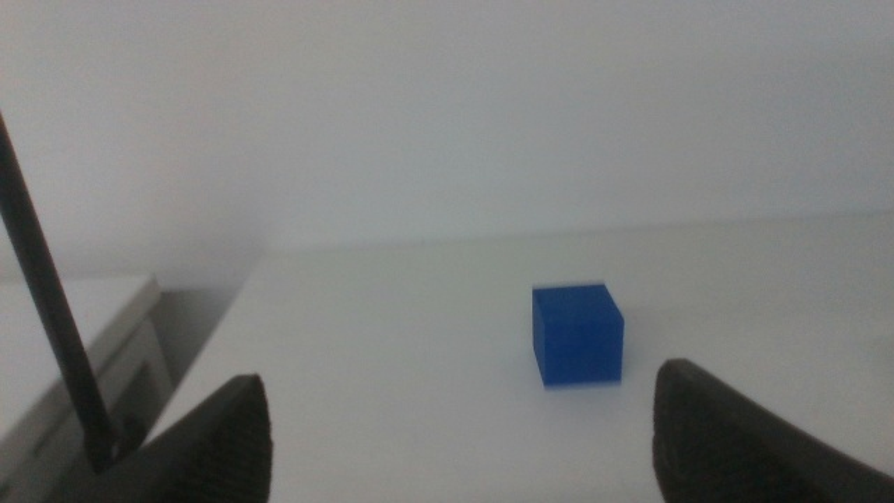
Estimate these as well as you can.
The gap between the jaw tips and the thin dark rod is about sixteen inches.
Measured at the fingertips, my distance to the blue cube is twelve inches.
